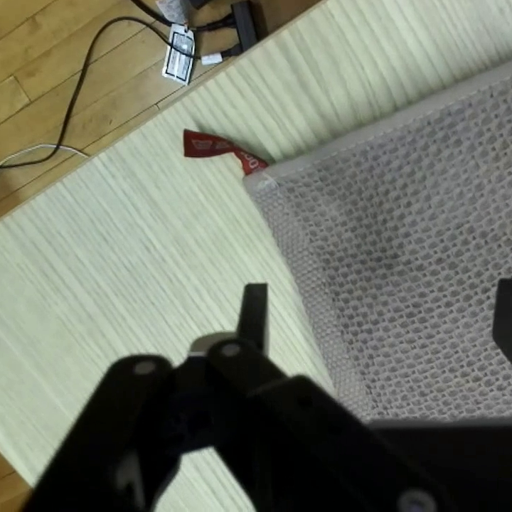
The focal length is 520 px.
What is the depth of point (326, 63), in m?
0.235
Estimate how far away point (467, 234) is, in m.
0.244
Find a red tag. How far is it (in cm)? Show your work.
Position in the image: (205, 146)
Endpoints: (183, 140), (267, 166)
Size in pixels = √((267 − 183)² + (166 − 140)²) = 88 px
Actual size ≈ 4.2 cm
Distance = focal length × actual size / size in pixels = 520 × 4.2 / 88 = 24.8 cm
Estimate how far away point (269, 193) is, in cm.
25.0
